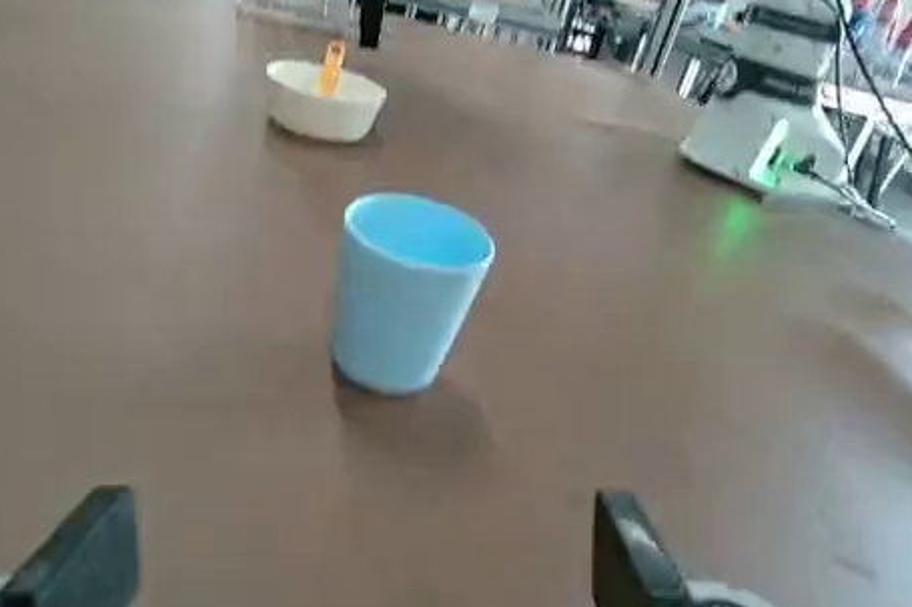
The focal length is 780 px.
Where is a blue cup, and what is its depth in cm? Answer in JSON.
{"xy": [403, 325], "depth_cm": 37.2}
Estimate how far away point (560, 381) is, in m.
0.46
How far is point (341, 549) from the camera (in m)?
0.30
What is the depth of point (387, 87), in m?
1.01
